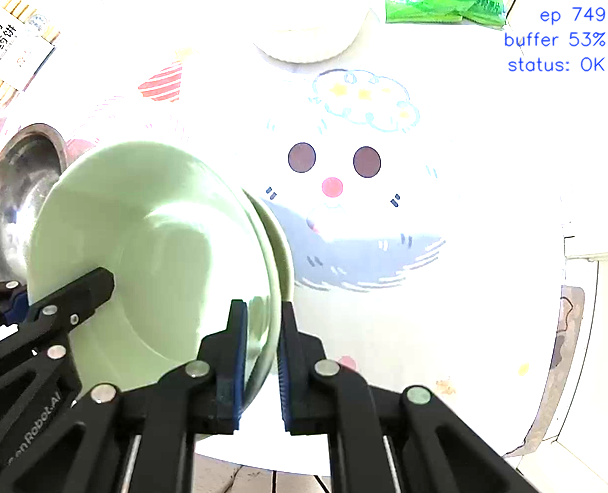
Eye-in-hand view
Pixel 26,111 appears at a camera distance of 25.2 cm.
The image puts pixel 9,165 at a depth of 19.4 cm.
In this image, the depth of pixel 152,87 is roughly 22.8 cm.
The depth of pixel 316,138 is 21.0 cm.
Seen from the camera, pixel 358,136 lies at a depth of 20.7 cm.
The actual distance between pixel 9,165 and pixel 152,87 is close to 18.1 cm.
